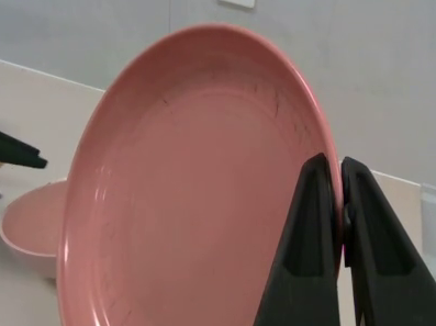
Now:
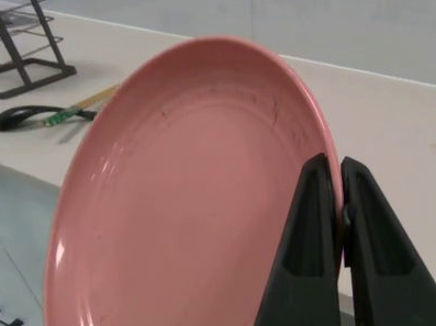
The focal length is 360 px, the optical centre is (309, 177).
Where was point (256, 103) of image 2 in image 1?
moved
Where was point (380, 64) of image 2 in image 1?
hidden
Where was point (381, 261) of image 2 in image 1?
on the gripper
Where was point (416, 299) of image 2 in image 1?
on the gripper
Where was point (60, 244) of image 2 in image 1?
moved
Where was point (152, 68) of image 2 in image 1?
moved
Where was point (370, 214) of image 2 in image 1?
on the gripper
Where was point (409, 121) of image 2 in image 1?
hidden
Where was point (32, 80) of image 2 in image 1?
out of view
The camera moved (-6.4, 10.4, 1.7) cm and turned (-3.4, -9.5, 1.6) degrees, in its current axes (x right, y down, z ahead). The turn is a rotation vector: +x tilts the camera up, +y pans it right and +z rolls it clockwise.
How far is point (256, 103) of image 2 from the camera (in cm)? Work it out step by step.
In image 1: it moved, so can't triangulate
Depth by eye ≈ 14.7 cm
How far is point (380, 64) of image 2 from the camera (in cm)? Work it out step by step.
In image 1: hidden, so can't triangulate
Depth by eye ≈ 78.9 cm
